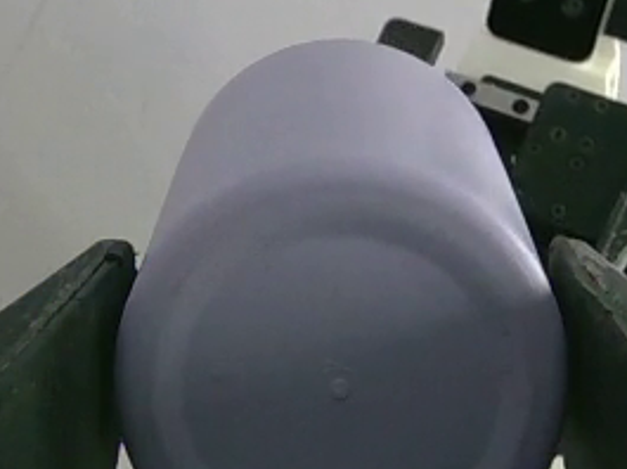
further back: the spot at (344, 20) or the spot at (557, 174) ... the spot at (344, 20)
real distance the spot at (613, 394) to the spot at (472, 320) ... 2.0 centimeters
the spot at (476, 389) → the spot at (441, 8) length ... 66.3 centimeters
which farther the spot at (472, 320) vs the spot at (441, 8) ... the spot at (441, 8)
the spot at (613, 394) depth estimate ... 10.5 centimeters
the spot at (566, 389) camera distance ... 12.2 centimeters
